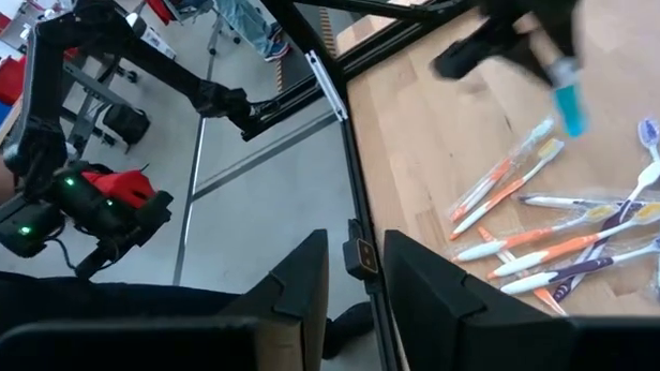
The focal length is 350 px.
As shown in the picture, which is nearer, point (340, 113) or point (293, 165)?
point (340, 113)

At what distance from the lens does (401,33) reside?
2.319ft

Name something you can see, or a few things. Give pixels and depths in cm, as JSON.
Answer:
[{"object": "blue tube", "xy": [567, 102], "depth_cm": 35.4}]

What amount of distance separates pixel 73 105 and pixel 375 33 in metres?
4.036

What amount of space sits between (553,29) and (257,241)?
1814 mm

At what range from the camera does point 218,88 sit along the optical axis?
76.7cm

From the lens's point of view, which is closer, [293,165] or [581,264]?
[581,264]

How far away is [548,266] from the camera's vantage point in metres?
0.380

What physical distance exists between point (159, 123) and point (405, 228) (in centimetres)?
377.2

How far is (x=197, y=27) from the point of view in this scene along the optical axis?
170.61 inches

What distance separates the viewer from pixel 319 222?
1.778 m

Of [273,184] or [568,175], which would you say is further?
[273,184]

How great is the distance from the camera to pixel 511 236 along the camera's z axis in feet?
1.396

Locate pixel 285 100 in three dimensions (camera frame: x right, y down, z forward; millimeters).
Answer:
(-107, -204, 833)

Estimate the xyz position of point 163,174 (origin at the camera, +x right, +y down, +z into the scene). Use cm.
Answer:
(-146.7, -9.9, 303.3)

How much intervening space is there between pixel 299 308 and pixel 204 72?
3.930 meters

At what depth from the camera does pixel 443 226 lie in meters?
0.482

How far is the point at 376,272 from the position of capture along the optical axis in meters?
0.488
